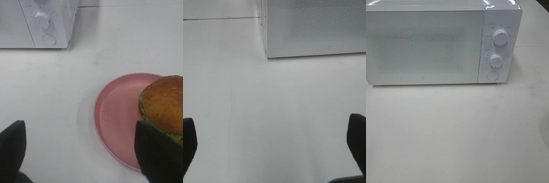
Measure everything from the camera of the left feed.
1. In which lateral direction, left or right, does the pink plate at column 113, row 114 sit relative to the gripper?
right
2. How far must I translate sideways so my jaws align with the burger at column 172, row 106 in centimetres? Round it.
right by 14
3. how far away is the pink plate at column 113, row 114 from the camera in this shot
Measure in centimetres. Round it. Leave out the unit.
39
